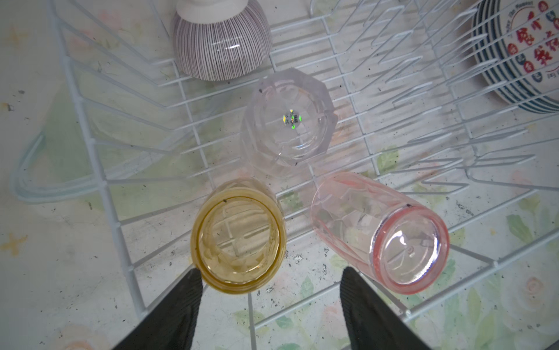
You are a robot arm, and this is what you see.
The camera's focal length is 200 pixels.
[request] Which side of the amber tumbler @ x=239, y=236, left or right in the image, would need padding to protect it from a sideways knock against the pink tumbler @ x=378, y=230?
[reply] right
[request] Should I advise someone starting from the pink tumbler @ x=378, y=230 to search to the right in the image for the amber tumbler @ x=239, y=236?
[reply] no
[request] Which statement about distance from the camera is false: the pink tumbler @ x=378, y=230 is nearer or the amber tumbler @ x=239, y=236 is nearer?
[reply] the amber tumbler is nearer
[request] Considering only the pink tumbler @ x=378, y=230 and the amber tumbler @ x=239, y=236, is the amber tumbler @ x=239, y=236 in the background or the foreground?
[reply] the background
